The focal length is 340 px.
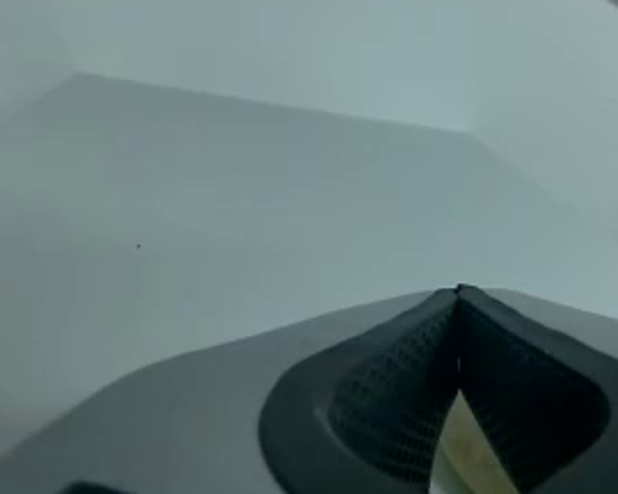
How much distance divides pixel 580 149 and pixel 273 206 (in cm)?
128.7

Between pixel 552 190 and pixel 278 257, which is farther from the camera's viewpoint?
pixel 552 190

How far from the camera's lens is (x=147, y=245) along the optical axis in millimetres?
392

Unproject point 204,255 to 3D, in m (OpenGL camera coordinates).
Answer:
(-0.109, -0.011, -0.397)

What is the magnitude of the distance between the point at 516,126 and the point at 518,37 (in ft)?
1.029

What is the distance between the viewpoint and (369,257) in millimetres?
429

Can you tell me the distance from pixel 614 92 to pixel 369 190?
1229 mm

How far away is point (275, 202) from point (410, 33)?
57.1 cm

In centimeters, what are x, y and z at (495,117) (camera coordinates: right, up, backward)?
(56.3, 37.9, -91.0)

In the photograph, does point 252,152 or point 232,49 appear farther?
point 232,49

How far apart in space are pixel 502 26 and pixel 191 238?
35.95 inches

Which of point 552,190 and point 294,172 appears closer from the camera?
point 294,172

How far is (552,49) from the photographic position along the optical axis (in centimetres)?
76.5

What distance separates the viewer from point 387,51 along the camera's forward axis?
74.1 cm

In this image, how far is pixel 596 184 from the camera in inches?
48.37

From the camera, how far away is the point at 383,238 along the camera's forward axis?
0.459m

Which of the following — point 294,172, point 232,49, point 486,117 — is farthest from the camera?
point 486,117

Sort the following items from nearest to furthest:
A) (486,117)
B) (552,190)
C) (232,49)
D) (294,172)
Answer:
(294,172)
(232,49)
(486,117)
(552,190)

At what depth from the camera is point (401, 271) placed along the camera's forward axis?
1.356 ft

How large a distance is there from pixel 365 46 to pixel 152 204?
1.939 ft

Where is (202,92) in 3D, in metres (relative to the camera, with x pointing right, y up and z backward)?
(-0.259, 0.327, -0.769)

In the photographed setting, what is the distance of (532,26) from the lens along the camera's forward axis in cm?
71.0

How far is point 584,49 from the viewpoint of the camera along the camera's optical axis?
77.3 cm
